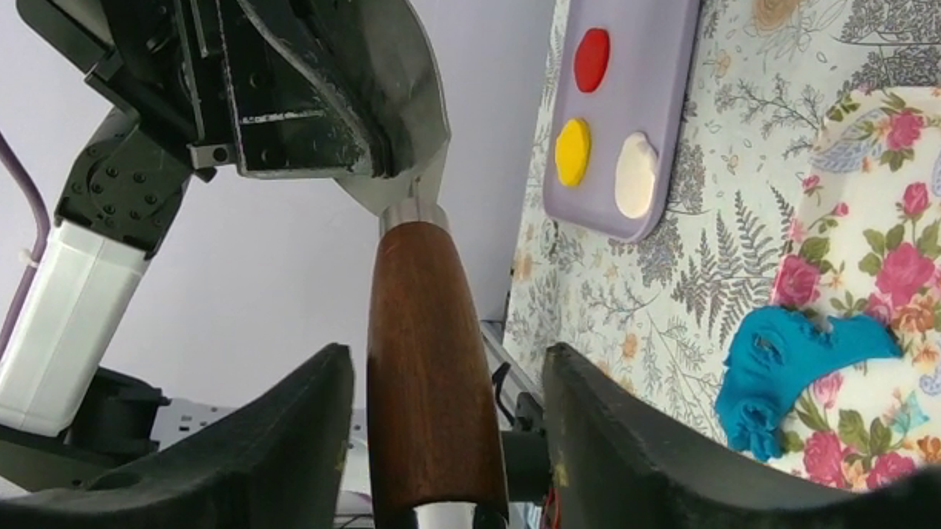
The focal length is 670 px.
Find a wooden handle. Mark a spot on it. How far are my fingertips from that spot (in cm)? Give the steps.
Where the fingertips would meet: pixel (447, 355), depth ≈ 14.9 cm
Wooden handle: pixel (432, 423), depth ≈ 11.6 cm
Ahead = object depth - fingertip depth = 11.6 - 14.9 = -3.3 cm
Right of the fingertips ≈ -0.2 cm
Down from the fingertips ≈ 0.8 cm
Distance = sqrt(ahead^2 + right^2 + down^2) = sqrt((-3.3)^2 + (-0.2)^2 + 0.8^2) = 3.4 cm
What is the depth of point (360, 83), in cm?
23.5
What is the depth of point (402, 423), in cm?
11.8
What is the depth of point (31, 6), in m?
0.32
